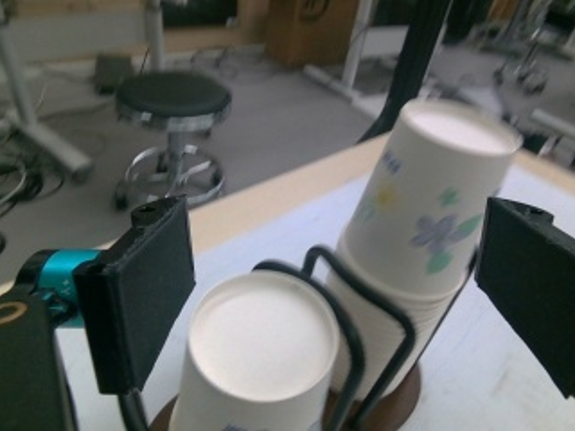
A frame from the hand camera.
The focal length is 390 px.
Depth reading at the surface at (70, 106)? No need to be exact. 179 cm, roughly.
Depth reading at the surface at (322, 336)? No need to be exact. 14 cm, roughly.
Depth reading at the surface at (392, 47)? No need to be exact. 222 cm, roughly.
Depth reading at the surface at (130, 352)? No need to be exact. 7 cm, roughly.
